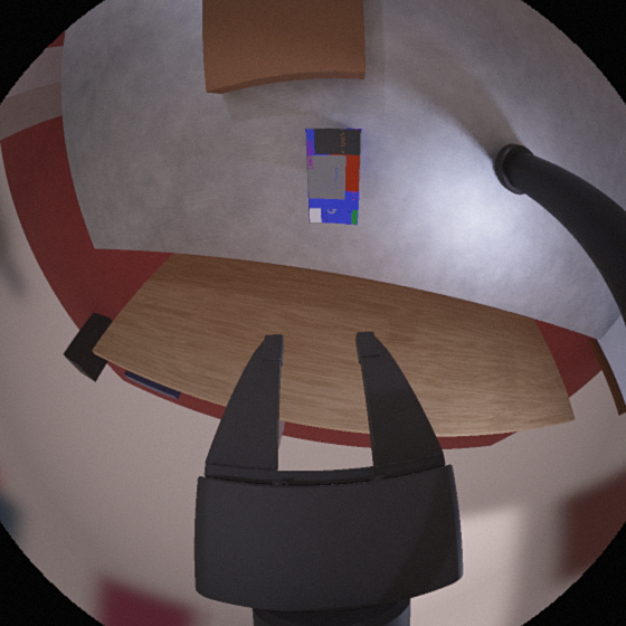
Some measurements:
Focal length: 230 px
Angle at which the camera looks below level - 45°
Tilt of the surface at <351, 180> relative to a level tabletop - 0°
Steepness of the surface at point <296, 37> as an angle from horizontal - 0°
